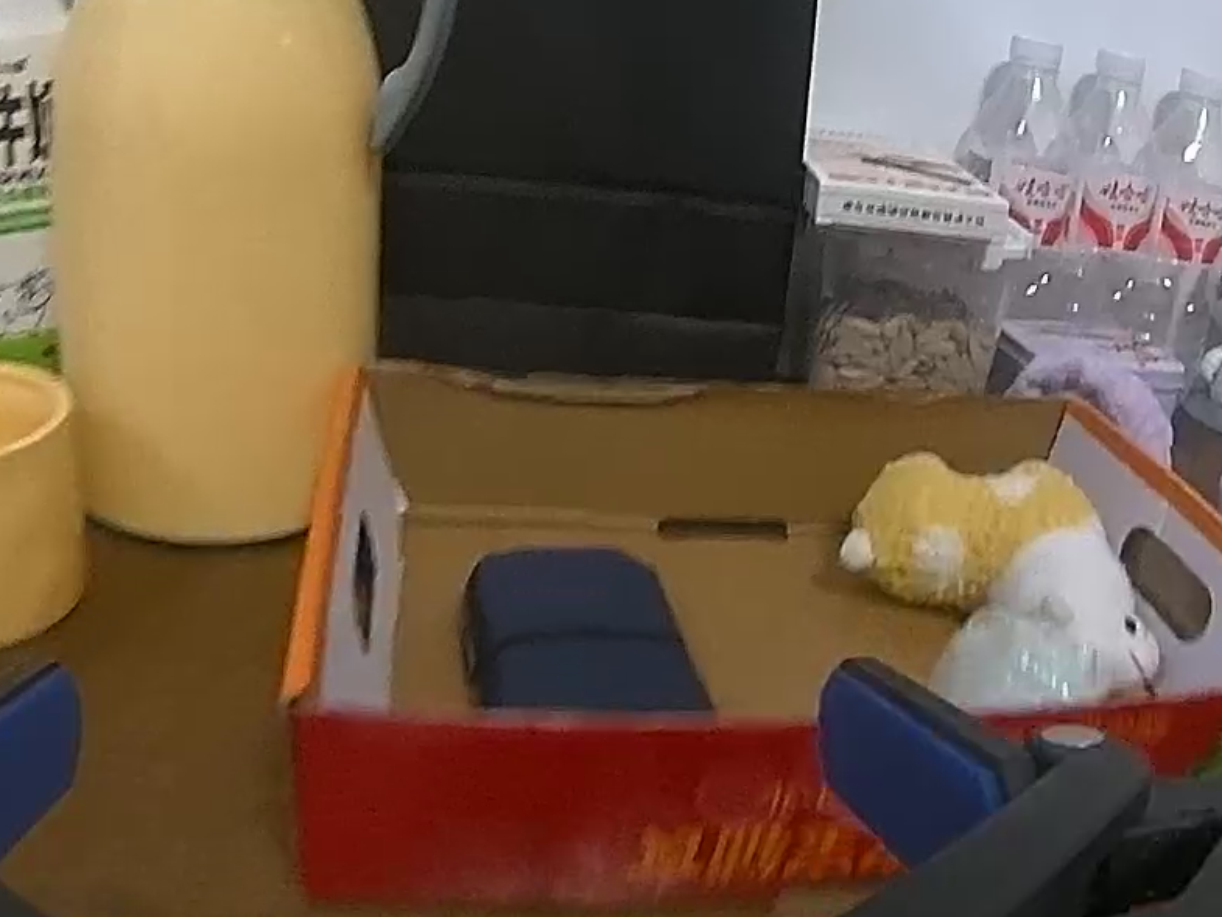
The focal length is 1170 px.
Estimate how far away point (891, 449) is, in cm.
48.4
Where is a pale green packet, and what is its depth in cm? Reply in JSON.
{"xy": [1021, 657], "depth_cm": 30.9}
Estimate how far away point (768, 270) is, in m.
0.57
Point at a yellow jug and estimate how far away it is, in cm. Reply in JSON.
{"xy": [220, 246], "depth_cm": 42.9}
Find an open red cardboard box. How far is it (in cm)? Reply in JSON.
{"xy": [553, 824], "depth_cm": 27.4}
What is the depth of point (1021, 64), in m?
0.61
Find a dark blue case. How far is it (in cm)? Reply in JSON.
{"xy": [572, 634], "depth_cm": 36.8}
